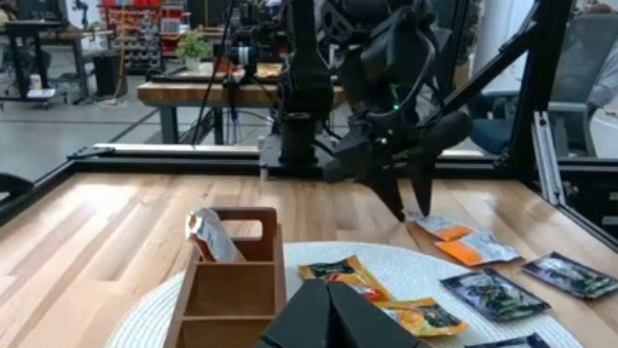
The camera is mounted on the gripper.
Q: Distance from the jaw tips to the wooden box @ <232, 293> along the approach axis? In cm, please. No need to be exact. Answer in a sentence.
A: The wooden box @ <232, 293> lies ahead of the gripper tips, along the gripper axis, by 24 cm.
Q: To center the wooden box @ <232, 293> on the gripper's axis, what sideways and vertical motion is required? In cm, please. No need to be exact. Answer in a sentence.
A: To center the wooden box @ <232, 293> on the tool axis, the gripper moves 6 cm to the left and 13 cm down.
